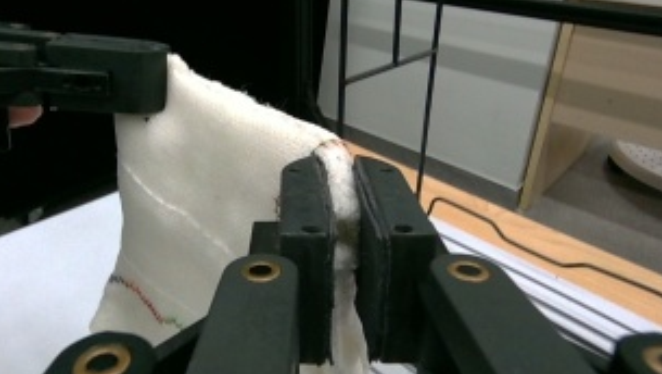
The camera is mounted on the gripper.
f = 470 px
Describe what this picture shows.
Two black grippers hold up a white cloth with a line of coloured stitching near its lower edge, above a white surface.
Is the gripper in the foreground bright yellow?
No, it is black.
What distance separates the cloth at x=196, y=209 from the camera? Roughly is fine. Write numbers in words.
seventeen centimetres
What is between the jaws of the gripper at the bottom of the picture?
Part of a white cloth
